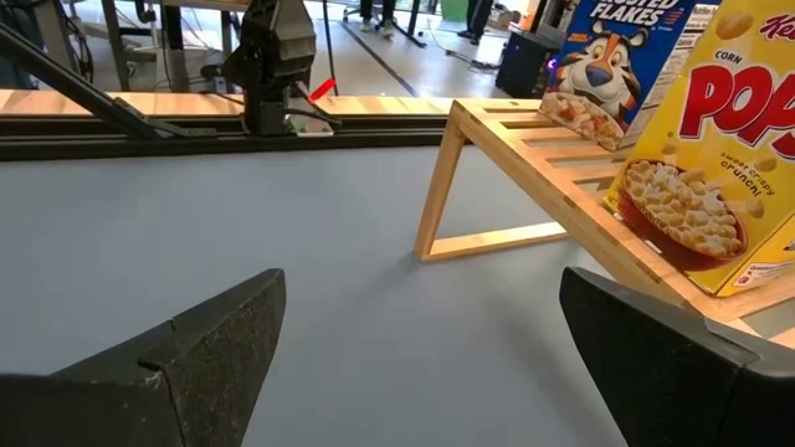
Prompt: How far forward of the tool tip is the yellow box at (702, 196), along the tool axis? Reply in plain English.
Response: The remaining forward travel before the fingers are even with the yellow box at (702, 196) is 0.072 m.

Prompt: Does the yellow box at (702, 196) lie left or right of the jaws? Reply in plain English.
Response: Horizontally, the yellow box at (702, 196) is offset from the gripper to the right.

